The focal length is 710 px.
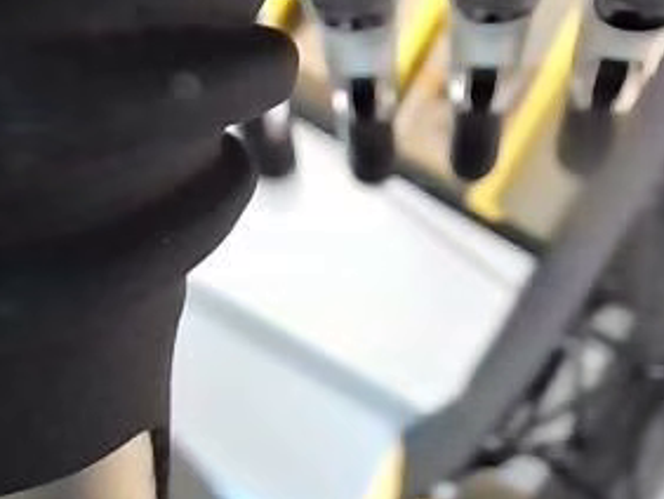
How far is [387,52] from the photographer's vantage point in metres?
0.125

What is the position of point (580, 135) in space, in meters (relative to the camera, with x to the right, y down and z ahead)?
(0.055, -0.025, 0.154)

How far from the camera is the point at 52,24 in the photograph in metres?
0.050

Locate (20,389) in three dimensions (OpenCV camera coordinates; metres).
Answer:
(-0.034, 0.015, 0.081)

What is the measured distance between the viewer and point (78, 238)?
0.221 feet

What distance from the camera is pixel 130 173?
0.211 ft

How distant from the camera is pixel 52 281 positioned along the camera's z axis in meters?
0.068

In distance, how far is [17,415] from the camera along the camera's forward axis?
3.29 inches

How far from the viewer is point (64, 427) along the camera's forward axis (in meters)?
0.087

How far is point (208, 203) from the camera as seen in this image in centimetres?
7.4

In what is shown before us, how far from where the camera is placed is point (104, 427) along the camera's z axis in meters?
0.089

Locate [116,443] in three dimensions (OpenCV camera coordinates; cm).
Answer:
(-2.7, 2.5, 9.3)
